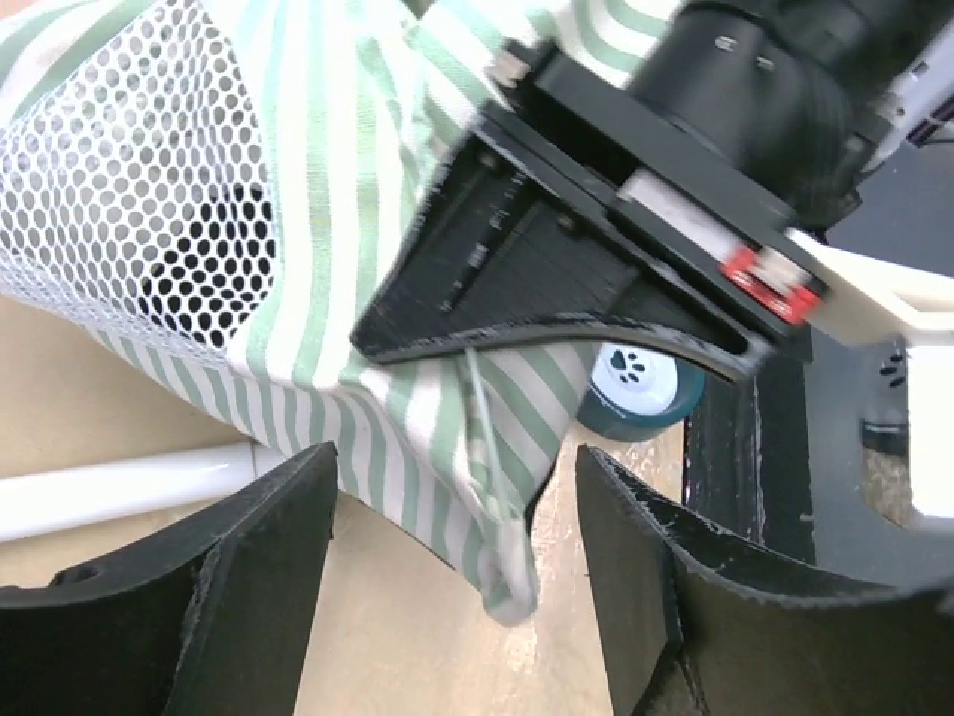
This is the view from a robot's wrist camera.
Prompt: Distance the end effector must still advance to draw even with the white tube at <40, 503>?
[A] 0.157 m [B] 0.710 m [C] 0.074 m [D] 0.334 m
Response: C

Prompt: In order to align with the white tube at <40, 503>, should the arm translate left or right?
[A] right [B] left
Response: B

